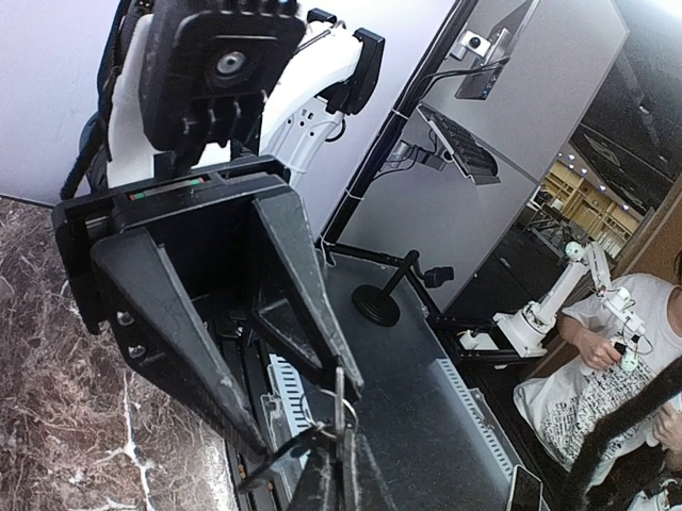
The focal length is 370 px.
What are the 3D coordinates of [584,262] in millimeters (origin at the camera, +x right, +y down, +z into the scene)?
(634, 13, 772)

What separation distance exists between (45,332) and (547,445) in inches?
39.91

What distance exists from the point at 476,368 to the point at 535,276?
437.8cm

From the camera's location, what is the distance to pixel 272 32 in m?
0.080

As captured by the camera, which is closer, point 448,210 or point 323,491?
point 323,491

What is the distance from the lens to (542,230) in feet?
18.164

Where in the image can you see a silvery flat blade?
(339, 398)

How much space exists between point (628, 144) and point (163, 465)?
19.926 ft

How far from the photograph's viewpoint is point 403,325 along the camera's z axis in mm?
763

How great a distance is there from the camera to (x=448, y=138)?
2.128 feet

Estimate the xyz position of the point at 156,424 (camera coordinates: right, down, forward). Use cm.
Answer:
(-19.9, 18.9, 35.1)

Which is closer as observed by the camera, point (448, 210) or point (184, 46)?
point (184, 46)

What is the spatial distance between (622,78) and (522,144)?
3.403 meters

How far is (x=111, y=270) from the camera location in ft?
0.321

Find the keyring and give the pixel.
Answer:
(320, 427)

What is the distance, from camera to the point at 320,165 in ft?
2.445

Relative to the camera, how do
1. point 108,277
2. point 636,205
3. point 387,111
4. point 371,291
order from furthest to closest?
point 636,205 → point 371,291 → point 387,111 → point 108,277

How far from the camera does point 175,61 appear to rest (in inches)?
2.82

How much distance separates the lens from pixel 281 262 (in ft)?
0.398
